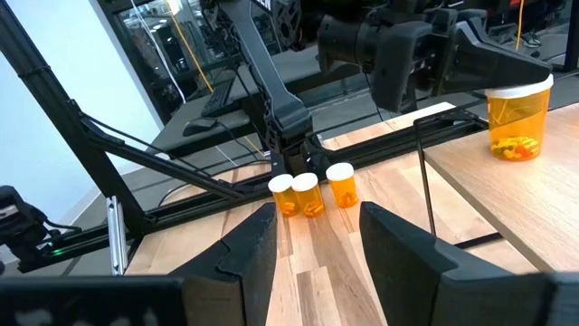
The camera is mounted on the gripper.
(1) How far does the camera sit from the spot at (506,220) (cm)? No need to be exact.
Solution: Around 21 centimetres
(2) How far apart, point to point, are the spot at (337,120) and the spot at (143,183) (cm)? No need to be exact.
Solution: Around 200 centimetres
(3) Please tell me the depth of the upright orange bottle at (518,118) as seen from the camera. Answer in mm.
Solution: Around 248 millimetres
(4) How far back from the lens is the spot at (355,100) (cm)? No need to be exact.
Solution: Around 340 centimetres
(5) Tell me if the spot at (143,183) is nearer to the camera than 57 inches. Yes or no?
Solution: No
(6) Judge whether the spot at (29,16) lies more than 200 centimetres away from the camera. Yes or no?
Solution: Yes
